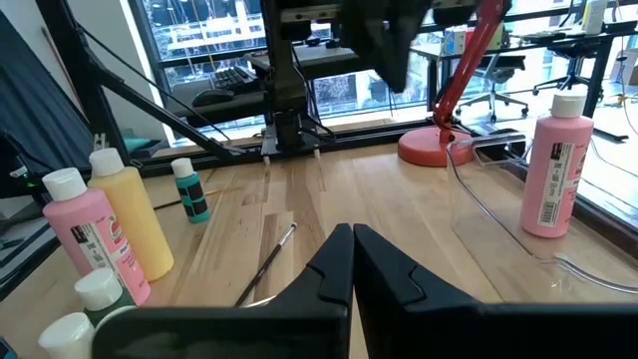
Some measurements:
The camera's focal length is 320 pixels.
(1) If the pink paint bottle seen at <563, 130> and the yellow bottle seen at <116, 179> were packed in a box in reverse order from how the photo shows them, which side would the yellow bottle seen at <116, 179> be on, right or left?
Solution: Right
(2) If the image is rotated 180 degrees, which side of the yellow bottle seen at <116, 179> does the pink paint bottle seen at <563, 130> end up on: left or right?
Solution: Left
